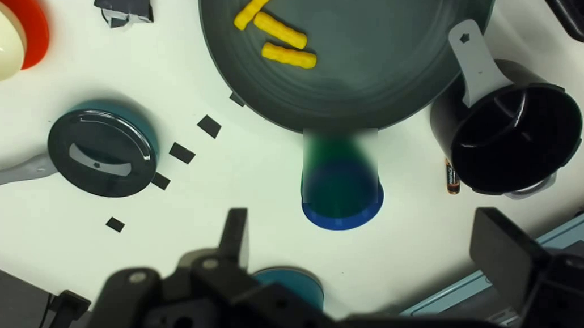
how far away is the table at x=248, y=162 from the camera in this shot
Round it. roughly 49 cm
Estimate the distance from the camera to the black pot at x=514, y=147. Round it. roughly 43 cm
Is the surface at x=498, y=272 farther from the camera than the grey plate at x=395, y=37, or is it the other way around? the grey plate at x=395, y=37
